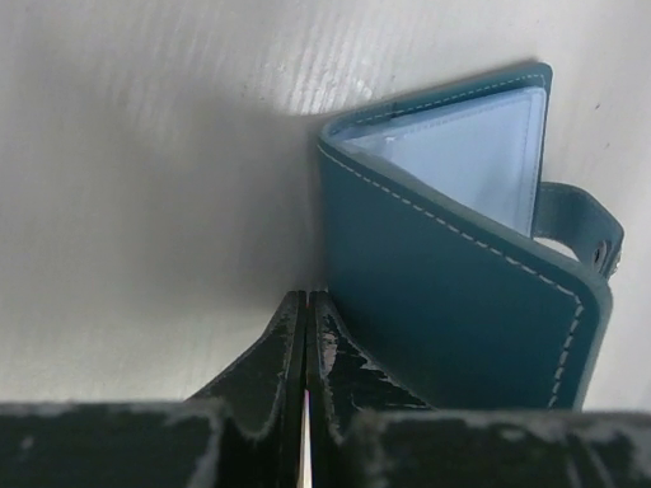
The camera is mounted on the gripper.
Looking at this photo, is the point at (613, 371) or the point at (215, 281) farther from where the picture was taken?
point at (613, 371)

Quick one: the point at (384, 148) or the point at (113, 40), which is farther out from the camera?
point at (384, 148)

Work out how far the point at (125, 165) is from the camera's viewpoint. Use cm. Round it.
11

camera to the point at (416, 42) distance pls
Use cm. Round it.
14

Give me the depth of the point at (178, 14). Use cm. Round it.
10

